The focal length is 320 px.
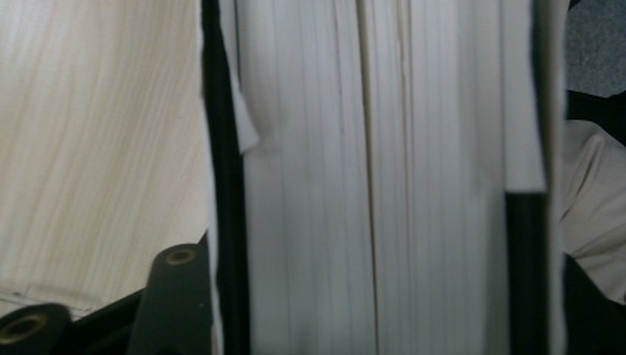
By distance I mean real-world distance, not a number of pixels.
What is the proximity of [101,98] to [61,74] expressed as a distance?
0.126 ft

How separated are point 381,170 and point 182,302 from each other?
46 millimetres

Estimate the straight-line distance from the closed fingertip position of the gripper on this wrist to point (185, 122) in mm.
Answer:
187

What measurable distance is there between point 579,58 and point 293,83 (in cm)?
117.6

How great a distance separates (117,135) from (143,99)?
0.035 metres

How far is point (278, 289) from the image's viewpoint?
59 millimetres

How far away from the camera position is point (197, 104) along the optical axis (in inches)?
10.07

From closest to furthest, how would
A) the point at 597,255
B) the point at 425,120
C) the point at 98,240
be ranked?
the point at 425,120 → the point at 98,240 → the point at 597,255

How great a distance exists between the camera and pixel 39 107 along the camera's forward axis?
0.255 metres

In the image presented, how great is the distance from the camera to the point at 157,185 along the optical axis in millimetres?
251

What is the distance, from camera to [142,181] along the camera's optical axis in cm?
25.1

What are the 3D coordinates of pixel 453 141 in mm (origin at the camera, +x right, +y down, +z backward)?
(25, -6, -56)

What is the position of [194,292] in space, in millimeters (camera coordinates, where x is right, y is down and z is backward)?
(-24, 23, -65)

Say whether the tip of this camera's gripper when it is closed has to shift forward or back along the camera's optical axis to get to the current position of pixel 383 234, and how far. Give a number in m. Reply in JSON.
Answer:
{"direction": "back", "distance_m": 0.056}

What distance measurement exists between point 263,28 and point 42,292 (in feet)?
0.985

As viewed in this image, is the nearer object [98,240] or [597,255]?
[98,240]

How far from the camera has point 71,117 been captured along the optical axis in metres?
0.254

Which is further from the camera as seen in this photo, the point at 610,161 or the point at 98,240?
the point at 610,161

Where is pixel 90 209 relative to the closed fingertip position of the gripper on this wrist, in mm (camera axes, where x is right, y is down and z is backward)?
(-184, 17, -136)

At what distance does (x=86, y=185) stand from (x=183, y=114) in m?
0.095

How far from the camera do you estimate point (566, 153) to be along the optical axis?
305mm

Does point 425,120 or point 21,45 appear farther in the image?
point 21,45

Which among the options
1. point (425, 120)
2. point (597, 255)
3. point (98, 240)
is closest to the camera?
point (425, 120)

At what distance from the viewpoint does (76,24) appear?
259 mm

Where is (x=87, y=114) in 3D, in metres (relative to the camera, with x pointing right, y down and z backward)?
(-0.180, -0.051, -0.254)

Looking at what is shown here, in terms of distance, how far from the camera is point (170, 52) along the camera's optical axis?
0.258 metres

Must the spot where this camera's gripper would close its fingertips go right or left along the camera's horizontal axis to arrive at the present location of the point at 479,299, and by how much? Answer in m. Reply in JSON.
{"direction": "right", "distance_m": 0.021}
